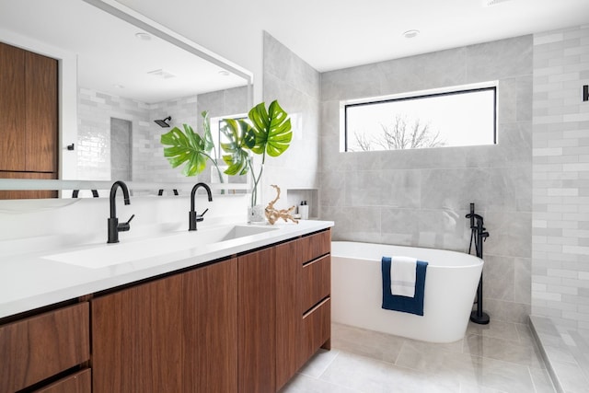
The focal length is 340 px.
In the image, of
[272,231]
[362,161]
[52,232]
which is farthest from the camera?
[362,161]

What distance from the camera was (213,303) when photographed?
130 cm

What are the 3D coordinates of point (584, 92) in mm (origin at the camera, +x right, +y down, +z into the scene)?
(2078, -744, 2449)

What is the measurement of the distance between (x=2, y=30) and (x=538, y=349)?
3416 mm

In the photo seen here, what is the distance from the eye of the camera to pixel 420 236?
327cm

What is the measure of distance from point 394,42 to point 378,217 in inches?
64.2

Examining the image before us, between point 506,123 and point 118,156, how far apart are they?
299cm

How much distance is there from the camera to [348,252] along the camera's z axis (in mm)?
3467

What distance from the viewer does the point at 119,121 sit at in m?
1.66

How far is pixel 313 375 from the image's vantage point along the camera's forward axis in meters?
2.07

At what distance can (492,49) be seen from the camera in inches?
118

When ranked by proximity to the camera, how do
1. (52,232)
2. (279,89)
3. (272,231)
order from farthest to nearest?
(279,89)
(272,231)
(52,232)

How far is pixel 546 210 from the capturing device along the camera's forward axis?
9.18 feet

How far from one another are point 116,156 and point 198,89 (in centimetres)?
68

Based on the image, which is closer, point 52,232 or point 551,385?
point 52,232

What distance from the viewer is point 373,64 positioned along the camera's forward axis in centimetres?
350

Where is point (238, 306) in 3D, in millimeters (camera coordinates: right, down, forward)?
(-235, 462, 1443)

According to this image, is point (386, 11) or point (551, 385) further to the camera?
point (386, 11)

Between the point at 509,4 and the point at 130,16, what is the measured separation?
8.02 ft

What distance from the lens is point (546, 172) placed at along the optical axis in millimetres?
2795

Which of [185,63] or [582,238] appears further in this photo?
[582,238]

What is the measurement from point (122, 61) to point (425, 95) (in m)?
2.78

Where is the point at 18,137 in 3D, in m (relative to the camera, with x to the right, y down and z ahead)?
(-1.02, -0.22, 1.26)
